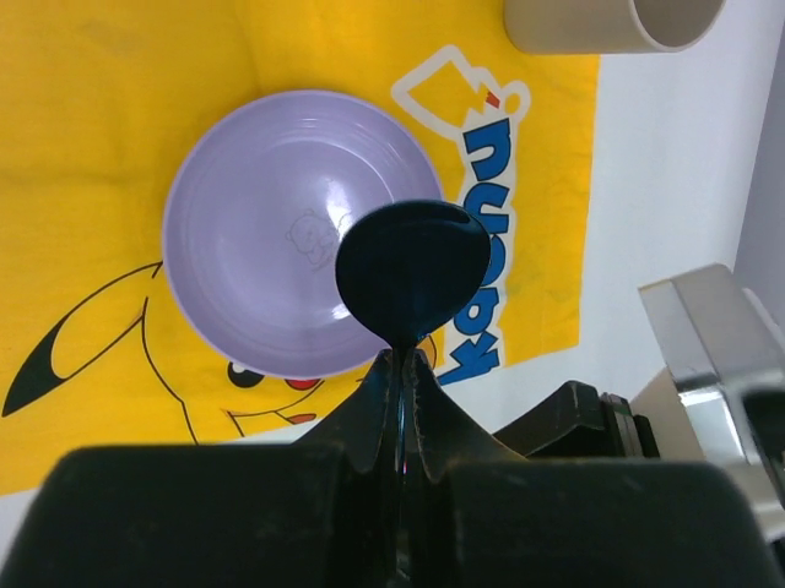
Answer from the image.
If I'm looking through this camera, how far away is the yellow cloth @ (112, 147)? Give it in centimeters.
28.2cm
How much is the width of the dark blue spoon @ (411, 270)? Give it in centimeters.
4.2cm
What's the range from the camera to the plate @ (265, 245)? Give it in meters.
0.334m
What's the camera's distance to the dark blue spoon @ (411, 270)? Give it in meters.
0.129m
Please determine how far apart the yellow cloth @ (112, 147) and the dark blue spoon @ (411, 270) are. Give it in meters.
0.246m
